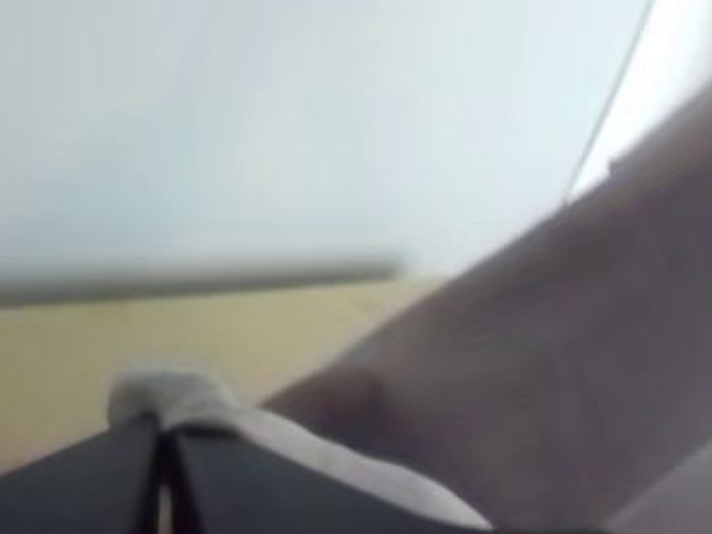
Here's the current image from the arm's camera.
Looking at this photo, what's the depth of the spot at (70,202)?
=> Maybe 25.7 inches.
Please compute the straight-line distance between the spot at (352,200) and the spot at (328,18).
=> The distance is about 10.6 inches.
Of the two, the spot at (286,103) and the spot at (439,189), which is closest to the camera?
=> The spot at (286,103) is the nearer one.
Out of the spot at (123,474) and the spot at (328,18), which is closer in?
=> Pretty sure it's the spot at (123,474).
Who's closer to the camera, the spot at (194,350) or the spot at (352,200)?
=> The spot at (194,350), I think.
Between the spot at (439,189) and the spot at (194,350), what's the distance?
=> approx 20.4 inches
